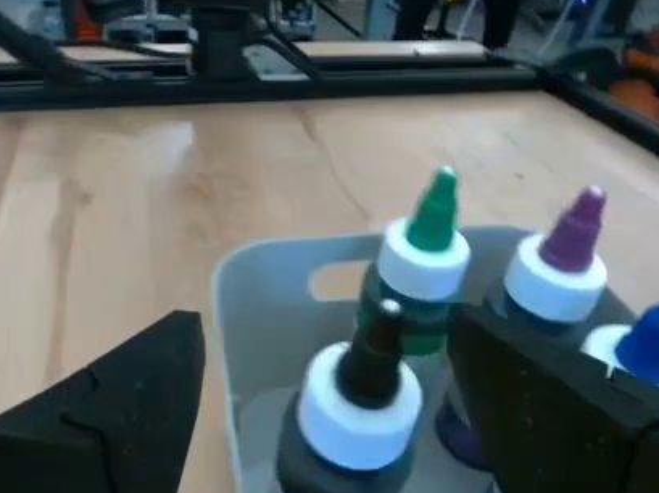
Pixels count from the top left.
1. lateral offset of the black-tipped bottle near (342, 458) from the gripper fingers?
right: 0.4 cm
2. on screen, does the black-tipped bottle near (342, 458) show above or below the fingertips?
below
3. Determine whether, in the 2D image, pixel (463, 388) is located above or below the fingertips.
below
